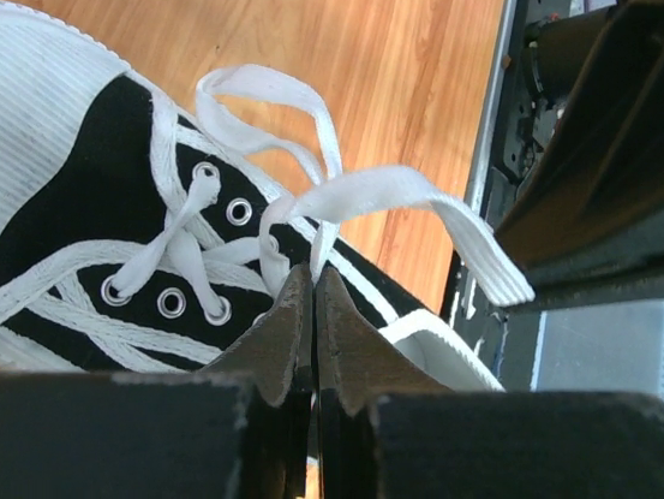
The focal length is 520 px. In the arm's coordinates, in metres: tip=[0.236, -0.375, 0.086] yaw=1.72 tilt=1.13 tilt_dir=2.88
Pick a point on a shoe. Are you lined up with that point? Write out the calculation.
Shoe: at (58, 215)
Spot straight below the gripper: (190, 270)
Error right in the picture ≈ -0.061 m
Error up in the picture ≈ 0.016 m
Picture right, in the arm's axes = (cos(yaw), sin(yaw)) = (cos(1.72), sin(1.72)) = (-0.149, 0.989)
Picture up, in the arm's axes = (-sin(yaw), cos(yaw)) = (-0.989, -0.149)
Move = error right × picture right + error up × picture up = -0.061 × (-0.149, 0.989) + 0.016 × (-0.989, -0.149) = (-0.007, -0.063) m
New position = tip + move = (0.236, -0.375) + (-0.007, -0.063) = (0.229, -0.438) m
Distance to move = √((-0.007)² + (-0.063)²) = 0.063 m
Lined up (within 0.02 m)? 0.063 ≥ 0.02, so no
